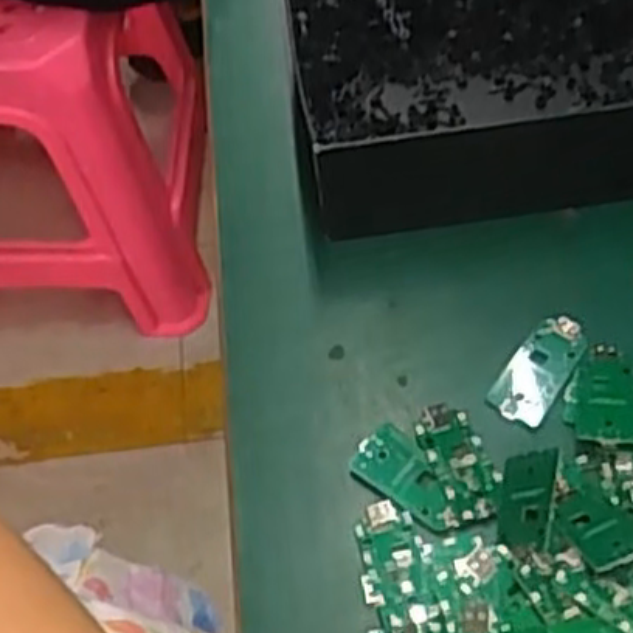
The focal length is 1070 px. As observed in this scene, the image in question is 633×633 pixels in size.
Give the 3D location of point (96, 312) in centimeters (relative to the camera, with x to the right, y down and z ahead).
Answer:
(-29.8, -0.5, 146.4)

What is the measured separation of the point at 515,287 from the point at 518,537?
0.503 feet

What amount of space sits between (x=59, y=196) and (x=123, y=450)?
390 mm

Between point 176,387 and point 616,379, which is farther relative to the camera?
point 176,387

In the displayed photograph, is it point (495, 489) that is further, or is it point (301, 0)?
point (301, 0)

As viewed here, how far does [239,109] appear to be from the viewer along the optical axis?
0.660 m

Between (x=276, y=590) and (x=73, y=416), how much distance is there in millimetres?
947

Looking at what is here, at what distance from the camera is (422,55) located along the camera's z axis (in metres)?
0.686

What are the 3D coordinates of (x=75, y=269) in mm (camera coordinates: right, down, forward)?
(-302, -59, 1352)

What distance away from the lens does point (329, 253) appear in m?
0.619

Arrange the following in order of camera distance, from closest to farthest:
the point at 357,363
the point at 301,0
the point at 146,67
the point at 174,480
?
1. the point at 357,363
2. the point at 301,0
3. the point at 174,480
4. the point at 146,67

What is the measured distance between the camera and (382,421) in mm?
564

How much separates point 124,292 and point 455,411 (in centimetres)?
89.1

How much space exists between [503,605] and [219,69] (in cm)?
38.3

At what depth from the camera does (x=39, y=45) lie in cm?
107.4

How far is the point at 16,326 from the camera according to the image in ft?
4.878

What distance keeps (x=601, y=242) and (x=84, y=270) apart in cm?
87.3

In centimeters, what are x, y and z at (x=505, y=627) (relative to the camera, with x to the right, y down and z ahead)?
(8.5, 14.0, 47.7)

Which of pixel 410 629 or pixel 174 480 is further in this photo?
pixel 174 480

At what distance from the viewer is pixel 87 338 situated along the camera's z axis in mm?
1464

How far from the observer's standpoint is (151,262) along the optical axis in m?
1.361

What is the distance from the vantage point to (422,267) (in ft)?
2.016

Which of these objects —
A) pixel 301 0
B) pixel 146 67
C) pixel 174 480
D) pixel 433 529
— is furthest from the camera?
pixel 146 67
